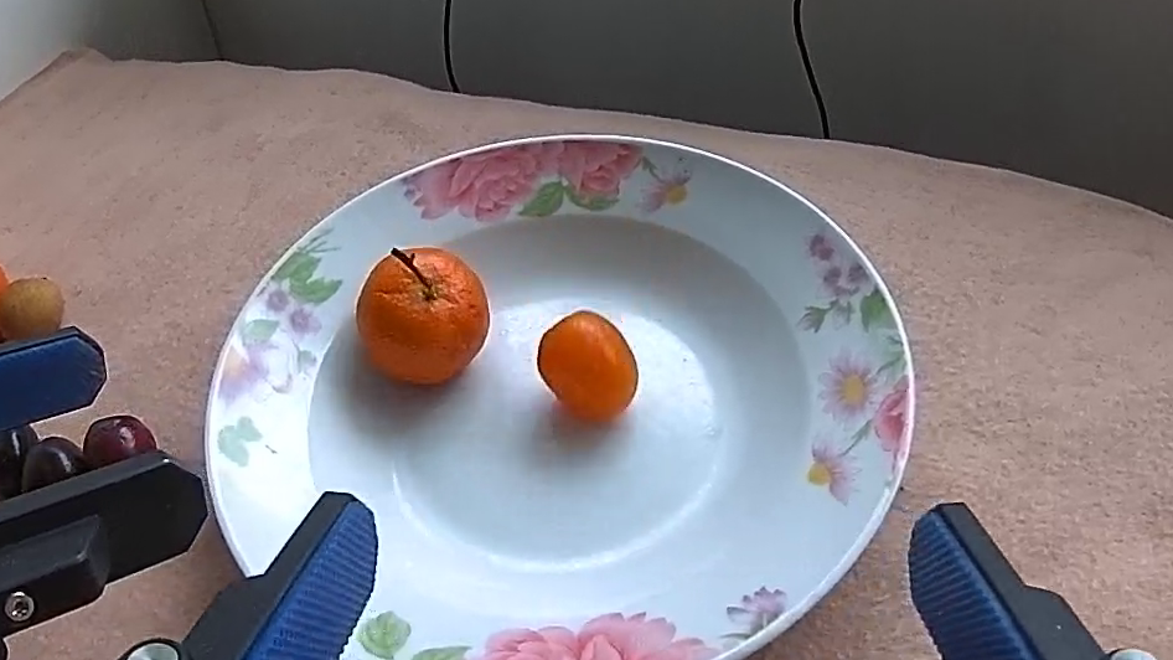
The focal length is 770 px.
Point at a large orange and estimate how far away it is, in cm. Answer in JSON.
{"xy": [420, 310], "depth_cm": 19.3}
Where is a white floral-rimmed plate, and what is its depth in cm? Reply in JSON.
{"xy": [558, 568], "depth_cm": 17.0}
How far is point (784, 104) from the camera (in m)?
0.435
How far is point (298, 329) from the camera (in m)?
0.201
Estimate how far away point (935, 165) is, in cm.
28.8
